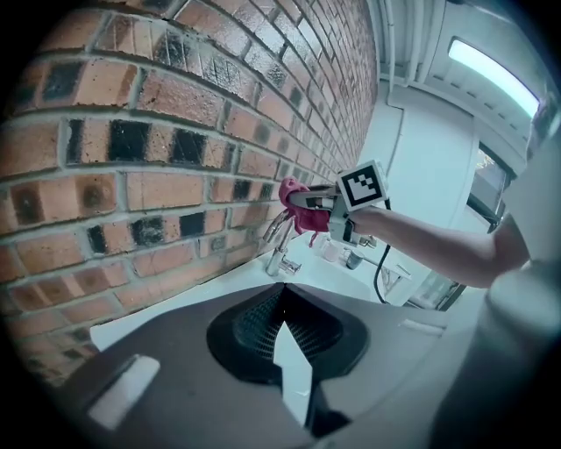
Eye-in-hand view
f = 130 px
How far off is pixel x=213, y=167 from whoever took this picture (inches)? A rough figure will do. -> around 7 inches
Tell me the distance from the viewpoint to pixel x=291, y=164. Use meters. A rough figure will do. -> around 0.36 meters
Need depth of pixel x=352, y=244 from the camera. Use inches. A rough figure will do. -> around 10 inches
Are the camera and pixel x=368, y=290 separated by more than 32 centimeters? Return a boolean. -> true
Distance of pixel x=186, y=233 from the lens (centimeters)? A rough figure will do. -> around 20 centimeters
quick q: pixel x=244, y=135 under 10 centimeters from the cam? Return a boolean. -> false
